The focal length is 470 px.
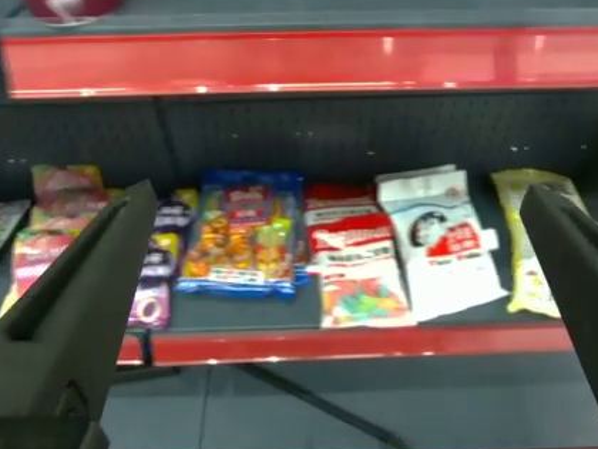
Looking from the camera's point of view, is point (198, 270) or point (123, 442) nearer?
point (198, 270)

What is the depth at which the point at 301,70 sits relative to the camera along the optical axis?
1.074ft

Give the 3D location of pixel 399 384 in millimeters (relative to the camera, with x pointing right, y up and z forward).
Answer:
(205, -329, 960)

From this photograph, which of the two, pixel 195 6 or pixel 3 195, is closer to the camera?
pixel 195 6

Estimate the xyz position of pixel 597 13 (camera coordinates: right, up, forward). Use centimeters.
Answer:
(20.7, 14.6, 31.8)

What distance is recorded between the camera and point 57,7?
0.32m

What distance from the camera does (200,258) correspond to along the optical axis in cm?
66.0

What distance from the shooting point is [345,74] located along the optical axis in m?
0.33

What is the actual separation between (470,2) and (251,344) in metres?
0.47

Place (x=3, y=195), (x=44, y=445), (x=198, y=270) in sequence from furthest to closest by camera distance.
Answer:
(x=3, y=195)
(x=198, y=270)
(x=44, y=445)

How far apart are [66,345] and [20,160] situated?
0.82m

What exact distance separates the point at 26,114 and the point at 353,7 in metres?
0.59

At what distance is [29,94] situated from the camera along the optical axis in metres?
0.33

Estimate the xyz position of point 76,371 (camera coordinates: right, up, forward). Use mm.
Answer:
(-39, -26, 82)

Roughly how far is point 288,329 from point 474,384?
53.8 cm

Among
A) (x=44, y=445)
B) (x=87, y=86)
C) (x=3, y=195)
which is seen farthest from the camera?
(x=3, y=195)

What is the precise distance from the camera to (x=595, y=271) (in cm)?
9.4

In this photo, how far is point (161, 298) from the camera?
0.64 m

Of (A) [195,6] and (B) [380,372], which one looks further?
(B) [380,372]

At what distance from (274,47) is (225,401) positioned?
0.80 meters

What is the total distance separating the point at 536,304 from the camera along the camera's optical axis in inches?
24.35

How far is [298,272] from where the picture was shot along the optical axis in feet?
2.21

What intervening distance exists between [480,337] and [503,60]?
418 mm
